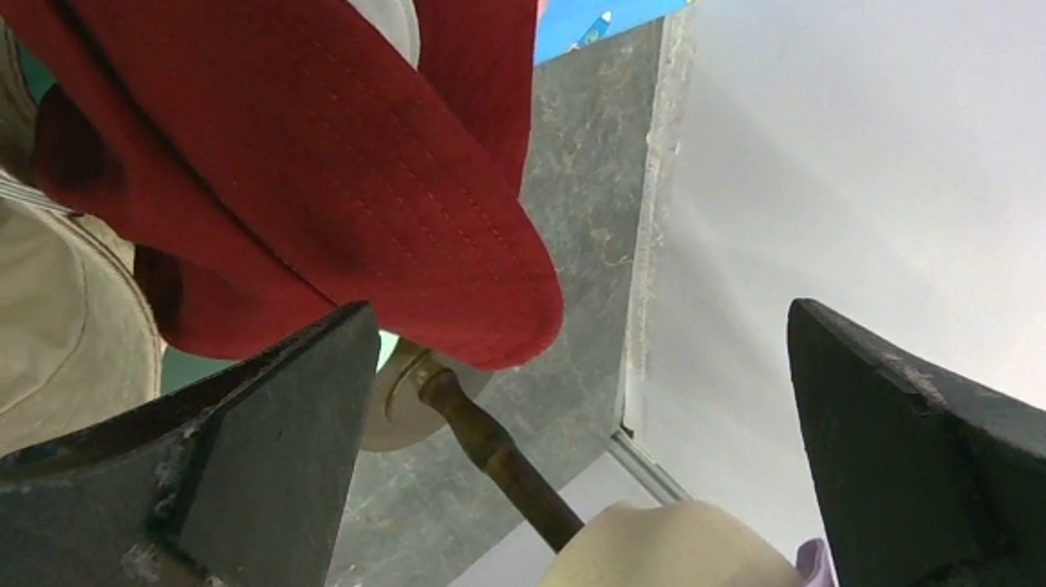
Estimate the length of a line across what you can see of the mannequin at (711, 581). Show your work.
Real size: about 16.0 cm
Edge pixels: (542, 581), (803, 581)
Size in the image = 803 - 542 = 261 px
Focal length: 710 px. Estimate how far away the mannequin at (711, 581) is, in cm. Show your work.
Distance = focal length * real size / size in the image = 710 * 16.0 / 261 = 43.5 cm
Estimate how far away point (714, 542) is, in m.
0.406
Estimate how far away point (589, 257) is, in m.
0.683
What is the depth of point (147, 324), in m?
0.176
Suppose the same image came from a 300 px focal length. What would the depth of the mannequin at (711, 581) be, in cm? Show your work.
Distance = focal length * real size / size in the image = 300 * 16.0 / 261 = 18.4 cm
